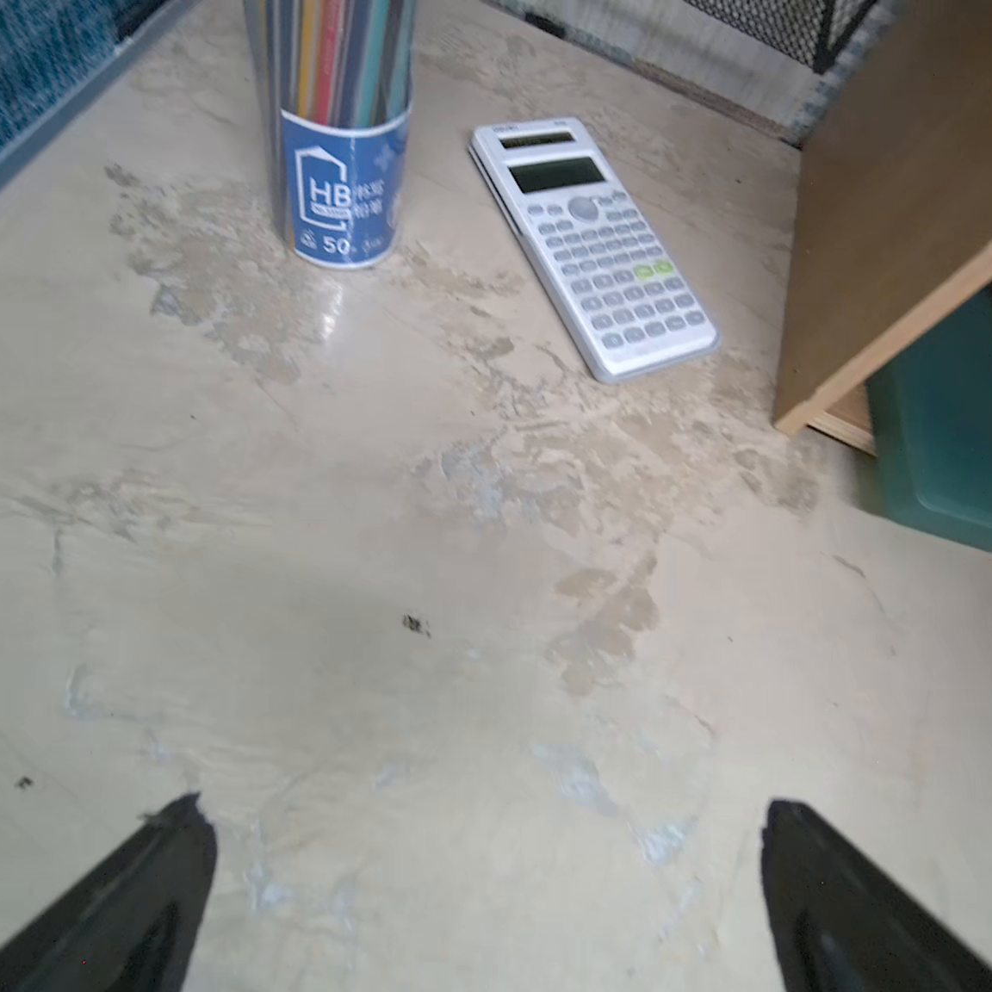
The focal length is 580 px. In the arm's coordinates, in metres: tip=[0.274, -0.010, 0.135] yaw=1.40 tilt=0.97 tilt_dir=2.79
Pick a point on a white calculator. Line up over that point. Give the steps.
White calculator: pixel (626, 303)
Going straight down, the gripper lands at: (409, 825)
Gap right in the image ≈ 0.096 m
Gap up in the image ≈ 0.226 m
Image right, in the arm's axes = (cos(yaw), sin(yaw)) = (cos(1.40), sin(1.40)) = (0.170, 0.985)
Image up, in the arm's axes = (-sin(yaw), cos(yaw)) = (-0.985, 0.170)
Move = gap right × image right + gap up × image up = 0.096 × (0.170, 0.985) + 0.226 × (-0.985, 0.170) = (-0.206, 0.133) m
Target = tip + move = (0.274, -0.010) + (-0.206, 0.133) = (0.068, 0.123) m
Distance to move = √((-0.206)² + 0.133²) = 0.245 m
Lined up before moving (within 0.02 m)? 0.245 ≥ 0.02, so no
